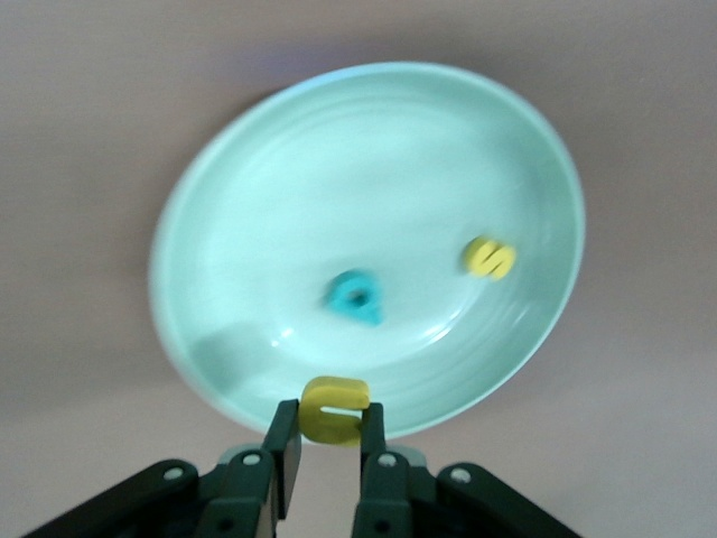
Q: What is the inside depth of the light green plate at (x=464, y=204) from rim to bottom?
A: About 2.0 centimetres
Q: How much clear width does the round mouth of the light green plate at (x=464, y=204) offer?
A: About 18.8 centimetres
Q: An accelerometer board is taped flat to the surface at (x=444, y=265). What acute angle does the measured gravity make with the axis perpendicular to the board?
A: About 1 degree
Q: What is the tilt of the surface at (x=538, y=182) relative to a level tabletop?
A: About 34 degrees
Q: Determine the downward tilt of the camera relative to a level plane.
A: About 59 degrees
